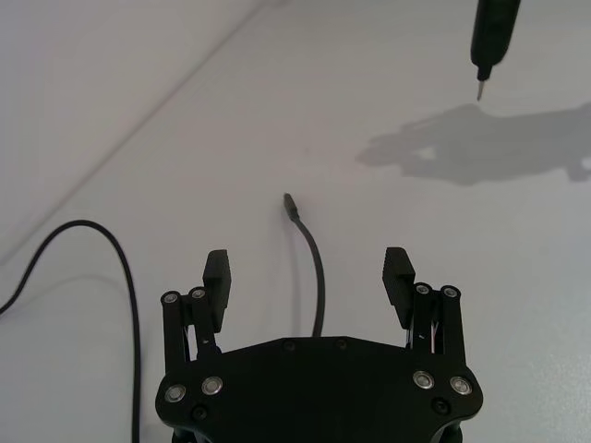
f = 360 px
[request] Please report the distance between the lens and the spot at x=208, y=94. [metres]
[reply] around 0.532 metres
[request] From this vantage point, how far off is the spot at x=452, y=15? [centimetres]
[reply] around 54.7 centimetres
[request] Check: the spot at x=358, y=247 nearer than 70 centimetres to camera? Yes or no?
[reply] yes
